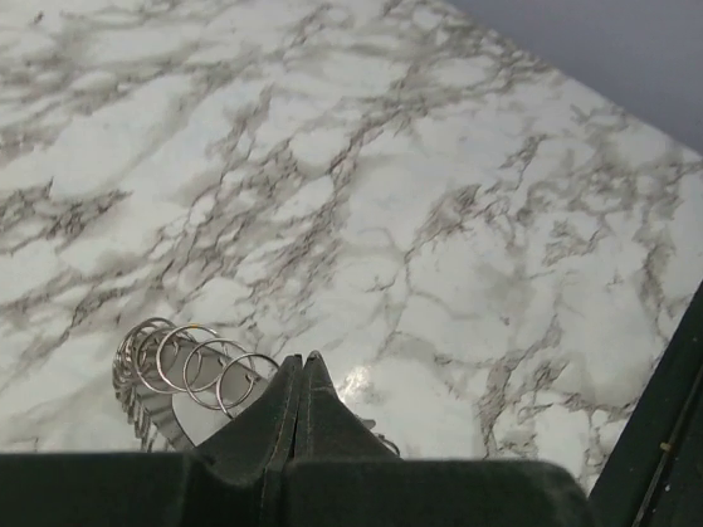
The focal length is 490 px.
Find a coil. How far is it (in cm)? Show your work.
Position in the image: (165, 359)
Edges: (127, 414), (229, 338)
Size in pixels = √((229 - 127)² + (414 - 338)²) = 127 px
True size ≈ 7.5 cm
Depth = focal length · true size / size in pixels = 490 · 7.5 / 127 = 28.9 cm
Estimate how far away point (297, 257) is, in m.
0.370
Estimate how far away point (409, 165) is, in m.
0.459
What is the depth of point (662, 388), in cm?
36.9
